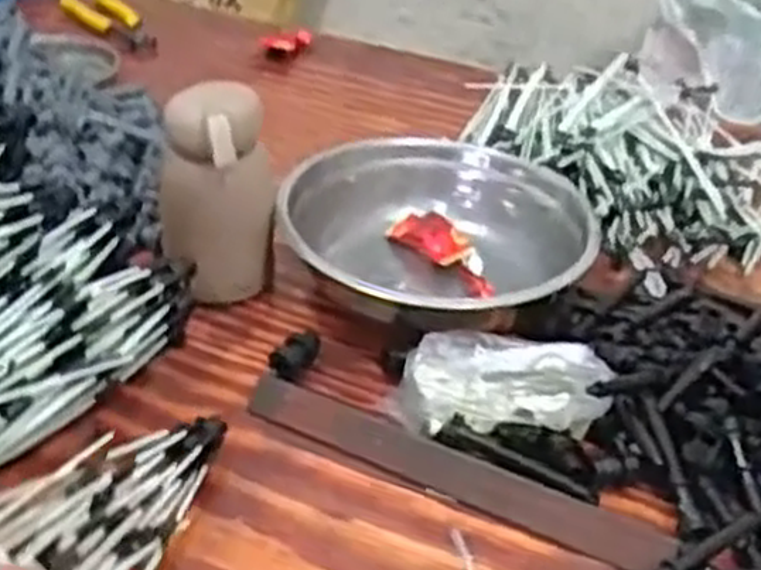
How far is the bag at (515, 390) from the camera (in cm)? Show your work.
Edge pixels: (391, 397), (612, 398)
Actual size ≈ 13.5 cm
Apparent size = √((612 - 391)² + (398 - 397)²) = 221 px
Focal length ≈ 1050 px
Distance = focal length · actual size / apparent size = 1050 · 13.5 / 221 = 64.1 cm
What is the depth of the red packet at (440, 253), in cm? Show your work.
Edge pixels: (390, 227), (493, 295)
Actual size ≈ 9.2 cm
Apparent size = √((493 - 390)² + (295 - 227)²) = 123 px
Distance = focal length · actual size / apparent size = 1050 · 9.2 / 123 = 78.5 cm
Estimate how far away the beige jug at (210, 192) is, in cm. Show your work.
Edge pixels: (217, 80), (217, 305)
Actual size ≈ 15.4 cm
Apparent size = 305 - 80 = 225 px
Distance = focal length · actual size / apparent size = 1050 · 15.4 / 225 = 71.9 cm
